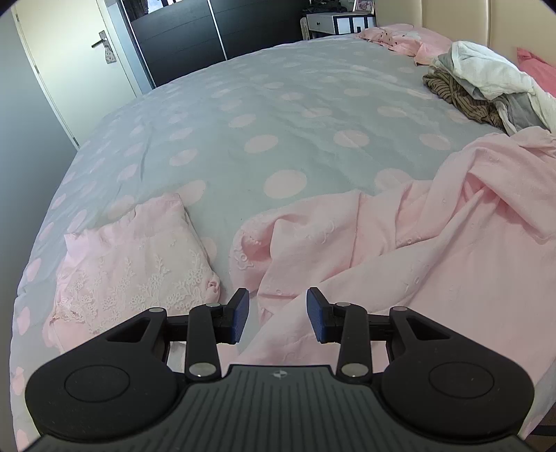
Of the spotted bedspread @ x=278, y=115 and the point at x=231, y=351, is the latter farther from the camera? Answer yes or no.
no
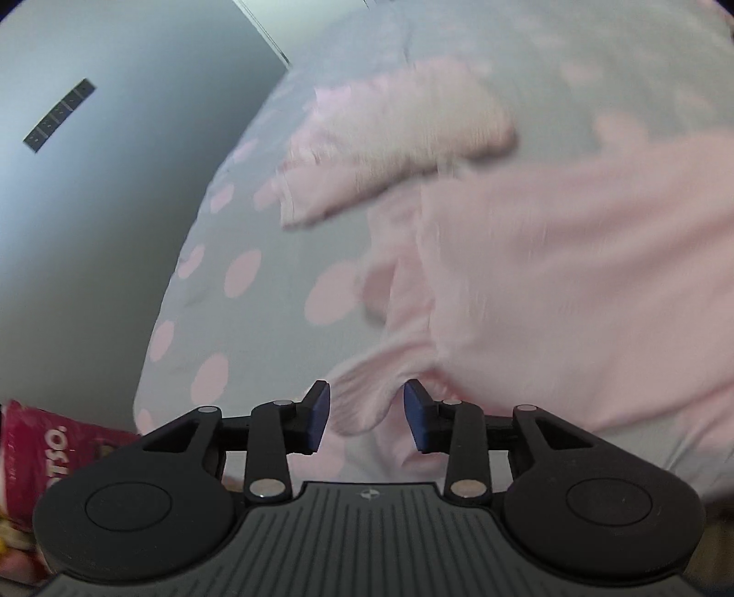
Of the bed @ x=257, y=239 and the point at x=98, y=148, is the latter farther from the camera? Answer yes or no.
yes
